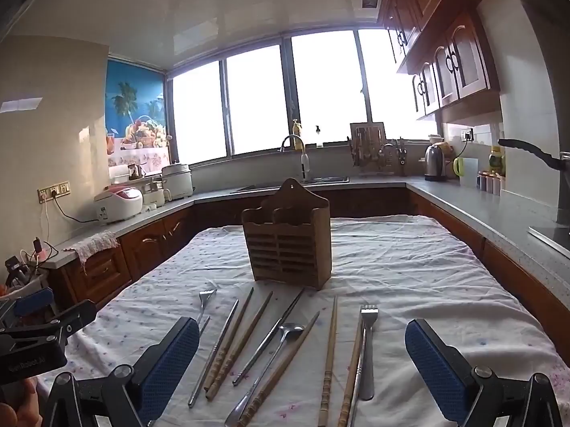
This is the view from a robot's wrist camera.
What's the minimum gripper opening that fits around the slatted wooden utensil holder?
About 15.8 cm

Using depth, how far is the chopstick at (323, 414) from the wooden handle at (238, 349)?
About 14.5 cm

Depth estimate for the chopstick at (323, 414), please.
About 19.2 cm

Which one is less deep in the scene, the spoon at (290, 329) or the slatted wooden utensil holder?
The spoon

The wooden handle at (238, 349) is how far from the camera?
About 29.3 cm

